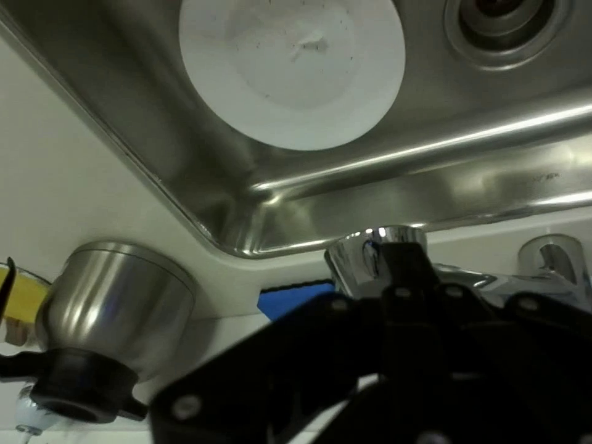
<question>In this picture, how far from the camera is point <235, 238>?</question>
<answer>56.1cm</answer>
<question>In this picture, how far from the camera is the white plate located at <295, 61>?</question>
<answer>48.0cm</answer>
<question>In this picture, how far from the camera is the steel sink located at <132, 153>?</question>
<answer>46.3cm</answer>
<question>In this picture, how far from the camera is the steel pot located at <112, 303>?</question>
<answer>52.0cm</answer>
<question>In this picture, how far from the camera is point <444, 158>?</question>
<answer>51.3cm</answer>
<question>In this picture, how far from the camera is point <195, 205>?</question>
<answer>53.2cm</answer>
